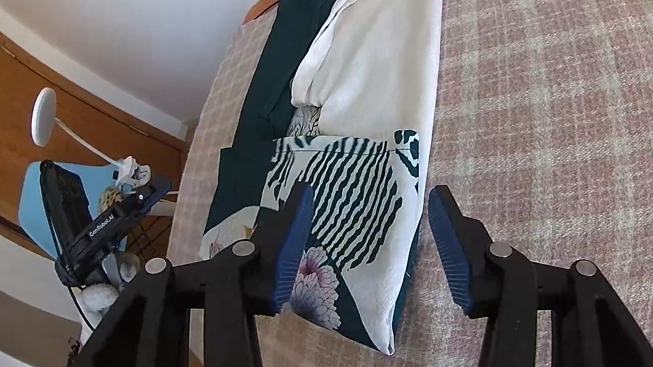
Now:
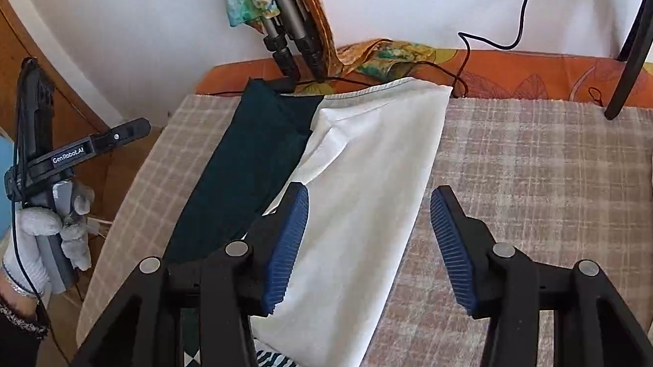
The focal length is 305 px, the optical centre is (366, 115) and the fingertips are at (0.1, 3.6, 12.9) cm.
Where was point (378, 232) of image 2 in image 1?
[416, 10]
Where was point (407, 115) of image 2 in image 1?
out of view
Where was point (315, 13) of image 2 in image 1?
out of view
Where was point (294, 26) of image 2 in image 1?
out of view
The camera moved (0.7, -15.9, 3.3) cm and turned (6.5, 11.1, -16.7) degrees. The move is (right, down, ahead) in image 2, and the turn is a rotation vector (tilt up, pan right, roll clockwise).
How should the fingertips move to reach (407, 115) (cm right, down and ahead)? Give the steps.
Same point in image 1: out of view, so can't triangulate
Depth by eye ≈ 31.2 cm
Right of the camera = (x − centre x) × depth ÷ focal length = (407 − 366) × 31.2 ÷ 305 = 4.2 cm
Down from the camera = (y − centre y) × depth ÷ focal length = (115 − 115) × 31.2 ÷ 305 = 0.0 cm
From the fingertips = (right, down, depth) − fingertips = (4.2, 0.0, 31.2) − (0.1, 3.6, 12.9) = (4.1, -3.6, 18.3) cm
Between the fingers? no
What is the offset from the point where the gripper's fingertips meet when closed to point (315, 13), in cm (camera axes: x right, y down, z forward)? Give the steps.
Same point in image 1: out of view, so can't triangulate
Depth by eye ≈ 33.4 cm
Right of the camera ≈ -5.8 cm
Down from the camera ≈ -11.9 cm
From the fingertips = (right, down, depth) − fingertips = (-5.8, -11.9, 33.4) − (0.1, 3.6, 12.9) = (-5.9, -15.5, 20.5) cm
Between the fingers? no
